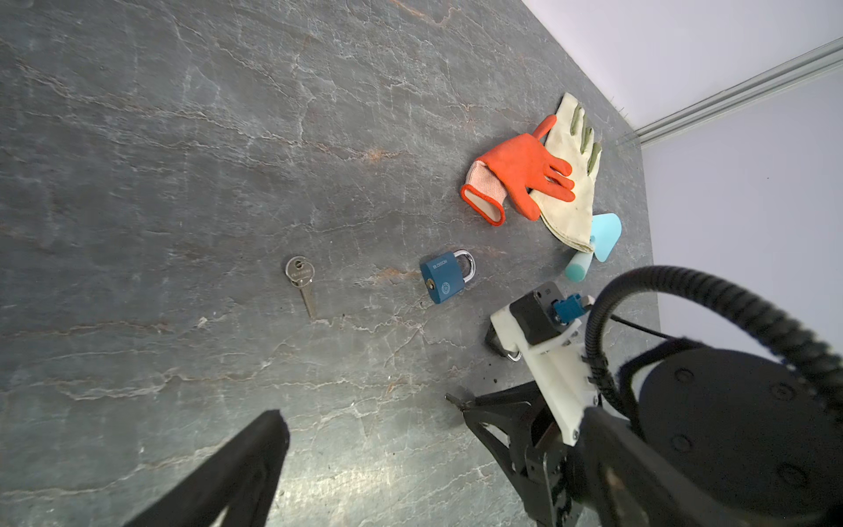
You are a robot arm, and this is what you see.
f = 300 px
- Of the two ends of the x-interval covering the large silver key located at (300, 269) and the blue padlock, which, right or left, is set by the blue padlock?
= right
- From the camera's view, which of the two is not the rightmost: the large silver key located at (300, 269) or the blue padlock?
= the large silver key
